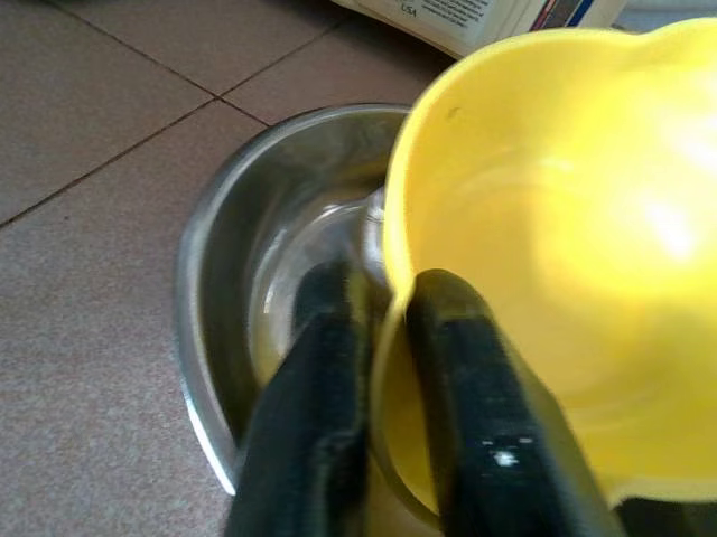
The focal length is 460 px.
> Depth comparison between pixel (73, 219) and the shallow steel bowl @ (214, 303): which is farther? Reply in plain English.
I think pixel (73, 219).
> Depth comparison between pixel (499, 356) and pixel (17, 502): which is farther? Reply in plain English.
I think pixel (17, 502).
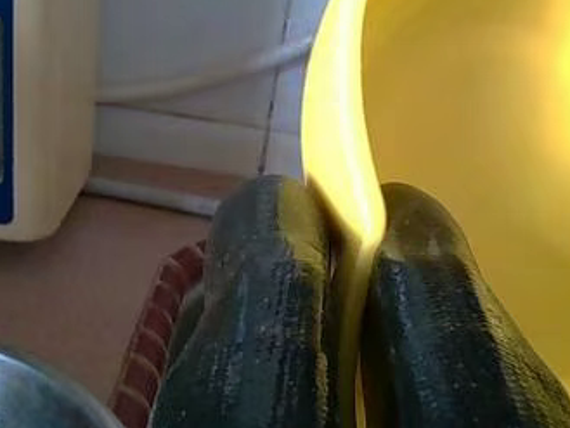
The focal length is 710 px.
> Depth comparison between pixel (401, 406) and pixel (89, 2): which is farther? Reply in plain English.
I think pixel (89, 2).
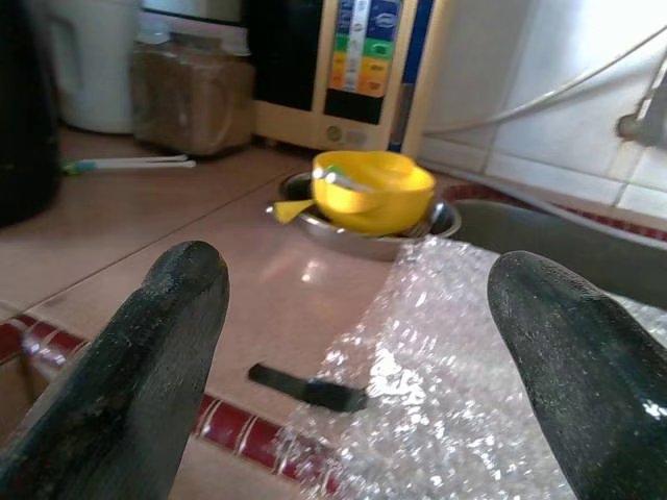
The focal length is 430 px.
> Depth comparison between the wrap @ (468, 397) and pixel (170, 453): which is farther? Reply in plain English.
I think the wrap @ (468, 397).
